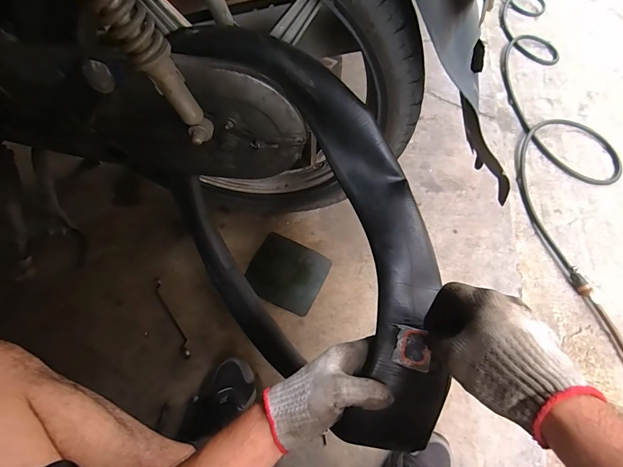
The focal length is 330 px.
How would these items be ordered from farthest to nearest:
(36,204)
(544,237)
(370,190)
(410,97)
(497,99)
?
(497,99) → (544,237) → (36,204) → (410,97) → (370,190)

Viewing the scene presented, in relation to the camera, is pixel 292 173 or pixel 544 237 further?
pixel 544 237

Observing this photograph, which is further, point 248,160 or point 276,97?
point 248,160

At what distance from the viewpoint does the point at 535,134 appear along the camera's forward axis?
3.391 feet

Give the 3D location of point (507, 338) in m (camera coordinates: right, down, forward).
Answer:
(0.141, 0.075, 0.234)

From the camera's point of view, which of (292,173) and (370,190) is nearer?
(370,190)

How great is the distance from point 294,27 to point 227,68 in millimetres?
110

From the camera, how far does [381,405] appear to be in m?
0.31

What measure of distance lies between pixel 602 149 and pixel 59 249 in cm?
156.0

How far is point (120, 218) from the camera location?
833mm

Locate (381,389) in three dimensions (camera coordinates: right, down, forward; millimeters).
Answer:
(67, 149, 310)

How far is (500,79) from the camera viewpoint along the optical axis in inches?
45.89

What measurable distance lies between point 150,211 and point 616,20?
7.671ft

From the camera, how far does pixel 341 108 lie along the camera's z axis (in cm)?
42.5

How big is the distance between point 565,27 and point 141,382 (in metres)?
2.06

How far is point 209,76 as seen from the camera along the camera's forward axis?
43.8 cm

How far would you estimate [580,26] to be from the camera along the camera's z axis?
1533 mm

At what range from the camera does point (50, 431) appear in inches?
12.27

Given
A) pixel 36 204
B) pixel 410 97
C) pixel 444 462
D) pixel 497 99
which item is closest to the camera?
pixel 410 97

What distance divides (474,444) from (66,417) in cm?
63.8

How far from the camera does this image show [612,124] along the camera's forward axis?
1.14 meters

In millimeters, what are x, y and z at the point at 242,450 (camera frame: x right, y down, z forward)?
(-62, 194, 292)

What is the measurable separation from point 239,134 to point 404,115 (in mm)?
252
